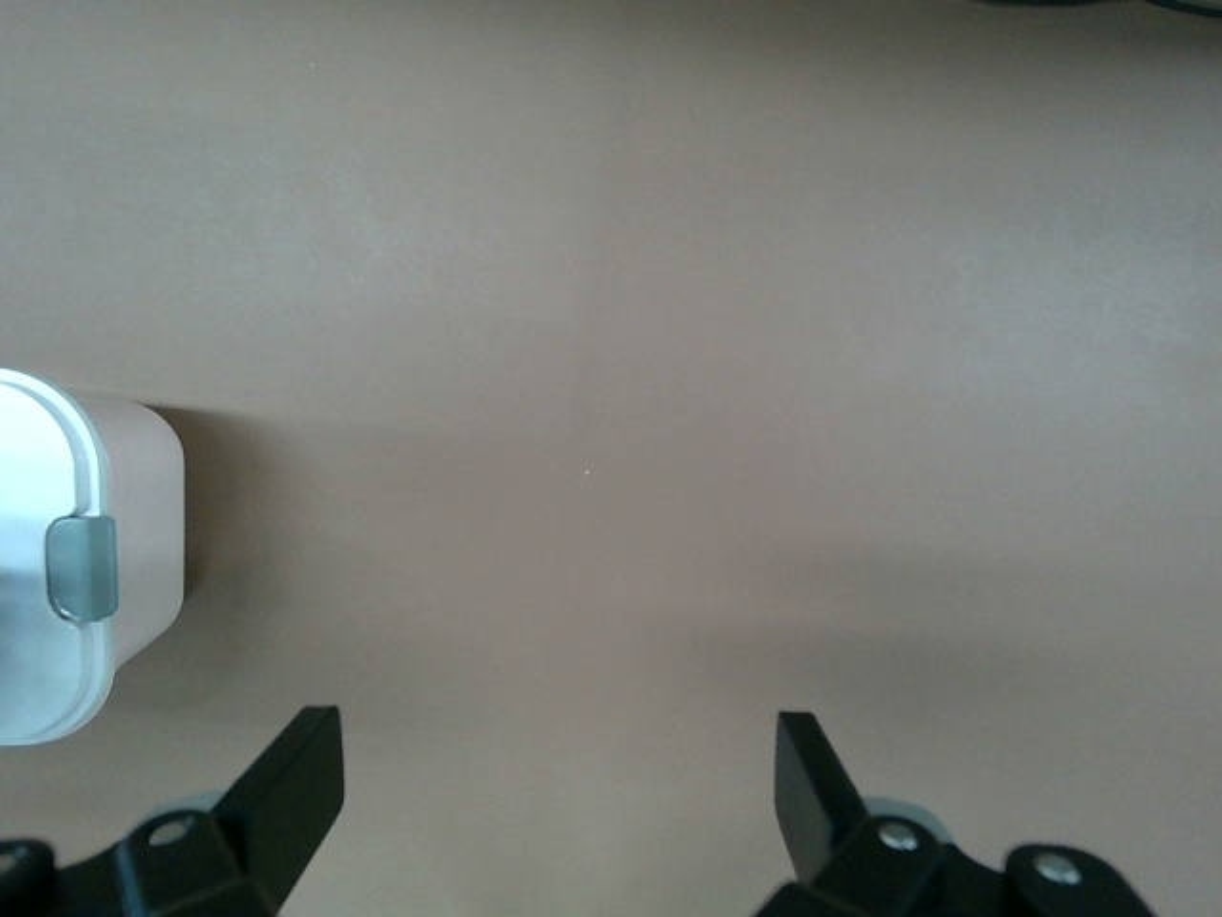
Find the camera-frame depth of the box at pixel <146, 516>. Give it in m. Approx. 0.528 m.
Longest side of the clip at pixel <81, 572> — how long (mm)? Approx. 68 mm.
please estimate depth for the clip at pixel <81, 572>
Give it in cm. Approx. 46.3 cm.
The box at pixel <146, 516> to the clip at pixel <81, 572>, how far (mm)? Approx. 72 mm.
